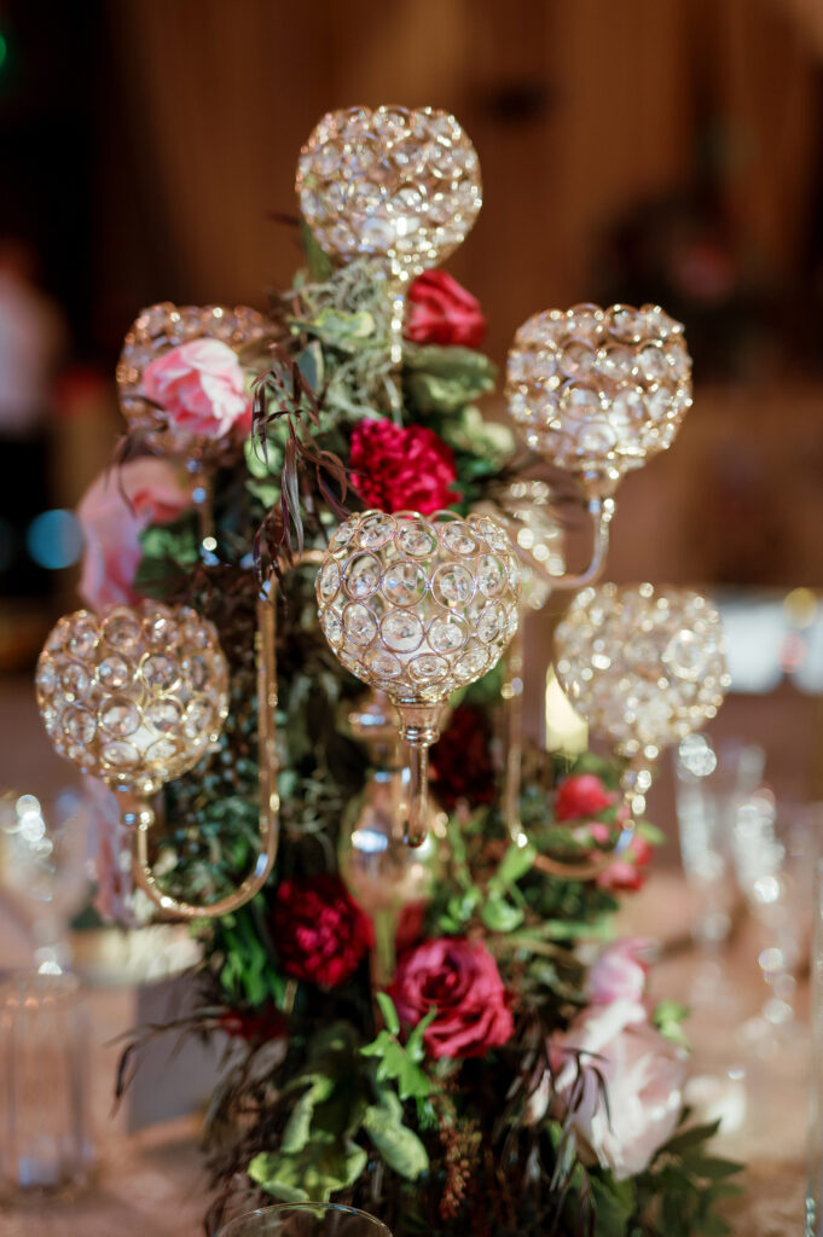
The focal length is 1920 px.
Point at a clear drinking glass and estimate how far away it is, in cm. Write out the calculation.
Pixel: (776, 904)
Endpoints: (774, 796), (774, 1053)
Size in pixels = 1053 − 796 = 257 px
True size ≈ 18.1 cm
Distance = focal length × true size / size in pixels = 1920 × 18.1 / 257 = 135.2 cm
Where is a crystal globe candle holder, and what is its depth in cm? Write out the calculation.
Pixel: (418, 615)
Endpoints: (413, 845), (421, 516)
Size in pixels = √((421 − 413)² + (845 − 516)²) = 329 px
True size ≈ 15.3 cm
Distance = focal length × true size / size in pixels = 1920 × 15.3 / 329 = 89.3 cm
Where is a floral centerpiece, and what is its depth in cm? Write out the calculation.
Pixel: (406, 948)
Endpoints: (236, 311), (503, 1231)
Size in pixels = √((503 − 236)² + (1231 − 311)²) = 958 px
True size ≈ 53.2 cm
Distance = focal length × true size / size in pixels = 1920 × 53.2 / 958 = 106.6 cm
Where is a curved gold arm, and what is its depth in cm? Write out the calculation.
Pixel: (268, 783)
Endpoints: (180, 917), (316, 551)
Size in pixels = √((316 − 180)² + (917 − 551)²) = 390 px
True size ≈ 21.1 cm
Distance = focal length × true size / size in pixels = 1920 × 21.1 / 390 = 103.9 cm
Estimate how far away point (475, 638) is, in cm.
89.2
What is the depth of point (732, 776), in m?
1.369
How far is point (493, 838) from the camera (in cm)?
114.8
